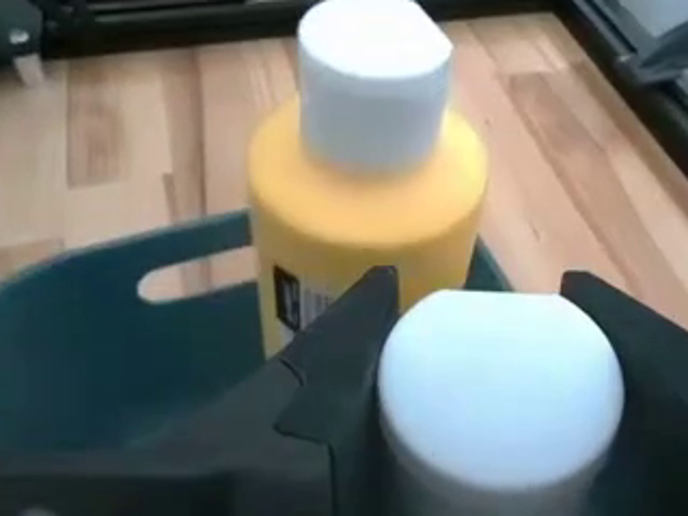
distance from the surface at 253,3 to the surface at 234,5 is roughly 1.1 centimeters
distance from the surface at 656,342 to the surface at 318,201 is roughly 6.9 centimeters
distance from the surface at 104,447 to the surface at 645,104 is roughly 30.8 centimeters
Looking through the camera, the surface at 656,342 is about 7.5 centimeters away.
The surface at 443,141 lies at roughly 13.3 centimeters from the camera.
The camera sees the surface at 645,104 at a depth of 36.3 centimeters.
